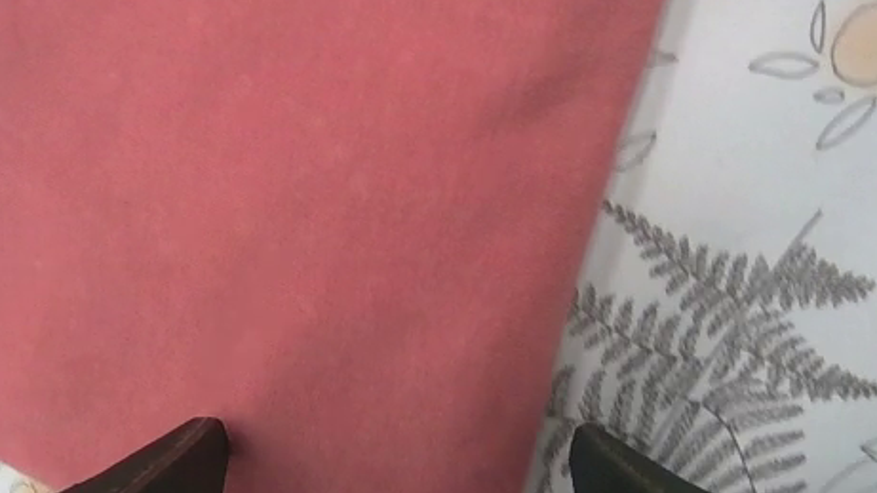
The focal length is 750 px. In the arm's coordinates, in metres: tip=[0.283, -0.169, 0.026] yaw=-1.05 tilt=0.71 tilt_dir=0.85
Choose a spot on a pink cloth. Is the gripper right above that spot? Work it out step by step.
Pink cloth: pixel (252, 155)
Where the gripper would land: (393, 437)
Error right in the image ≈ -0.025 m
Error up in the image ≈ 0.055 m
Image right, in the arm's axes = (cos(yaw), sin(yaw)) = (cos(-1.05), sin(-1.05)) = (0.498, -0.867)
Image up, in the arm's axes = (-sin(yaw), cos(yaw)) = (0.867, 0.498)
Move = error right × image right + error up × image up = -0.025 × (0.498, -0.867) + 0.055 × (0.867, 0.498) = (0.035, 0.049) m
Goal = tip + move = (0.283, -0.169) + (0.035, 0.049) = (0.318, -0.120) m
Distance to move = √(0.035² + 0.049²) = 0.060 m
Lined up (within 0.02 m)? 0.060 ≥ 0.02, so no
